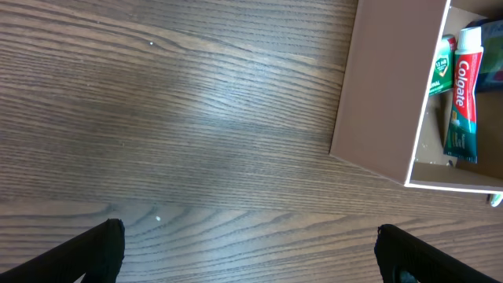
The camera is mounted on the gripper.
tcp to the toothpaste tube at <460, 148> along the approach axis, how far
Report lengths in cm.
19.0 centimetres.
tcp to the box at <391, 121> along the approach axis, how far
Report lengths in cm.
11.4 centimetres.
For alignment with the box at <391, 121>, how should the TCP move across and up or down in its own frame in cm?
10.9 centimetres right and 0.0 centimetres up.
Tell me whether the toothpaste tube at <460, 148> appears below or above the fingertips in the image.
Above.
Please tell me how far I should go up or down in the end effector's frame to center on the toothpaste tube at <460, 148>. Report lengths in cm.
6.3 centimetres down.
